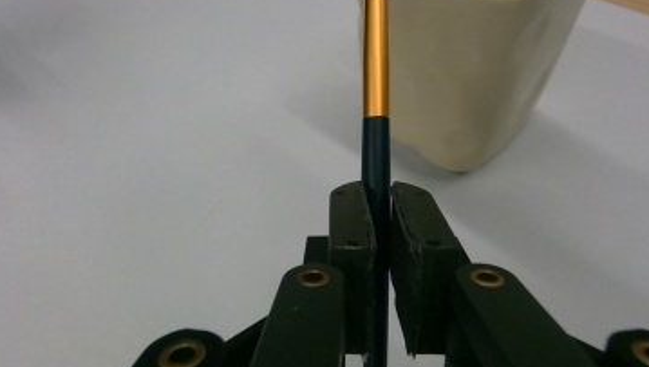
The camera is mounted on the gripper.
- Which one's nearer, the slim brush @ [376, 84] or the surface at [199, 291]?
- The slim brush @ [376, 84]
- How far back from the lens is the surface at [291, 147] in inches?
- 9.4 inches
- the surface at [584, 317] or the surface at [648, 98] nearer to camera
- The surface at [584, 317]
